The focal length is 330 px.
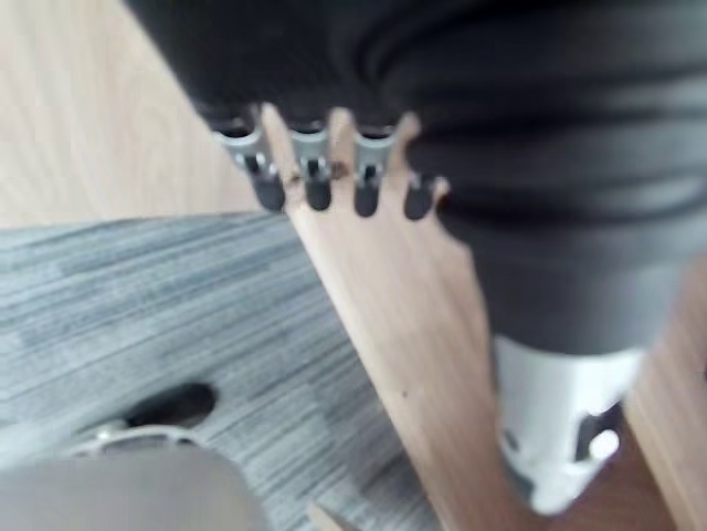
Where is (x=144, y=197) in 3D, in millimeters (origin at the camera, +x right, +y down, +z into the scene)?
(-283, -98, 433)

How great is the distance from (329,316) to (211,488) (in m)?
0.451

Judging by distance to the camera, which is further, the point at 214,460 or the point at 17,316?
the point at 17,316

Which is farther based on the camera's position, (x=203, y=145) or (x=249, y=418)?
(x=249, y=418)

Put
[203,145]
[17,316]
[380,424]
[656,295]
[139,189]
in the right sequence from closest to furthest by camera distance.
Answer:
[656,295] → [203,145] → [139,189] → [17,316] → [380,424]

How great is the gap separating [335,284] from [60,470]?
18.00 inches

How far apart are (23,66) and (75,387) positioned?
0.417 meters

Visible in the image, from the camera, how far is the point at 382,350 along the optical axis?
24.17 inches

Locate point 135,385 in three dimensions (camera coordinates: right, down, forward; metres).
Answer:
(-0.332, 0.165, 0.487)

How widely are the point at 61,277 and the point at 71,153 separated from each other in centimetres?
26.1

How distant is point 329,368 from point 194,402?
228 millimetres

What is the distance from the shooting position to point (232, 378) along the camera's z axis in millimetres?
547

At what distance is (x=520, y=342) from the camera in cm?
6.0

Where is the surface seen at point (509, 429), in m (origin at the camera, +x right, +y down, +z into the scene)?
(0.035, 0.037, 0.079)

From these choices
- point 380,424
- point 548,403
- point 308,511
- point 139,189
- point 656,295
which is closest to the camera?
point 656,295

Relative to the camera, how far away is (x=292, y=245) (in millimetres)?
652

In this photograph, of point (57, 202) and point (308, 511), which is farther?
point (308, 511)

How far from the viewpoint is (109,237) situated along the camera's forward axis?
1.695 ft

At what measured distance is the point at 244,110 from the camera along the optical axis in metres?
0.080

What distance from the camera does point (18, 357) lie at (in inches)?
17.17

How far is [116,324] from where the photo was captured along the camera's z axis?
0.494 meters

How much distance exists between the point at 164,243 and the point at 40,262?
0.157 m

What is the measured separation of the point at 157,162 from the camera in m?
0.366
